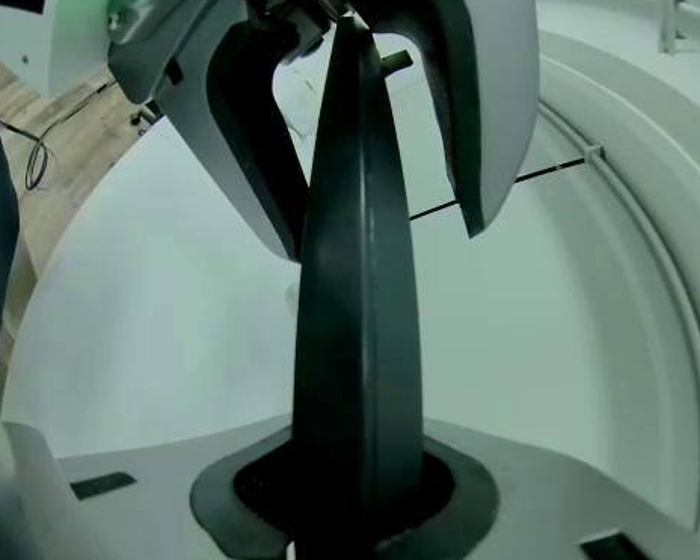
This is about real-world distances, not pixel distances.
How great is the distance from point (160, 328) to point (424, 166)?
1.24m

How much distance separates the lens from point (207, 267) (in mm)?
416

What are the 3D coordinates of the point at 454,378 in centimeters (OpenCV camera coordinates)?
(29.9, 27.4, 58.4)

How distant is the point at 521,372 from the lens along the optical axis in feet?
1.60

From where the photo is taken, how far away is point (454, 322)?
2.196 ft

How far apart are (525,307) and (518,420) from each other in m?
0.31

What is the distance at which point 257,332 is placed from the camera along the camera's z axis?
0.47 metres

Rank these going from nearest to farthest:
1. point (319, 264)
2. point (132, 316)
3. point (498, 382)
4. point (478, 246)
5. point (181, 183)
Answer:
point (319, 264) < point (132, 316) < point (181, 183) < point (498, 382) < point (478, 246)

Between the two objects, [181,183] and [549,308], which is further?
[549,308]

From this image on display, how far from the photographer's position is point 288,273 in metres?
0.59

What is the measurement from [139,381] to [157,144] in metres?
0.46

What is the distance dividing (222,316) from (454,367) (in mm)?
614

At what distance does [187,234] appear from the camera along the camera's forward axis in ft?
1.30

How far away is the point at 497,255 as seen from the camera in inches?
26.93

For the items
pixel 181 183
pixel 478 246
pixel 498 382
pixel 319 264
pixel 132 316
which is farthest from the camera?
pixel 478 246

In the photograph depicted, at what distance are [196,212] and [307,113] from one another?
0.74 metres

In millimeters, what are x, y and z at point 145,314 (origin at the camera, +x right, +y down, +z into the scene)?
(-337, 52, 297)

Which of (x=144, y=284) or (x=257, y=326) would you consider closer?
(x=144, y=284)

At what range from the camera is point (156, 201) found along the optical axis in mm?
346

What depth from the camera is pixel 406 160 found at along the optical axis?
3.925ft

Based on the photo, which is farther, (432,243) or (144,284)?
(432,243)

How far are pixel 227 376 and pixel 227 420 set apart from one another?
0.08m

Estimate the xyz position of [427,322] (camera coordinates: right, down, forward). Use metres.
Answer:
(0.256, 0.137, 0.725)
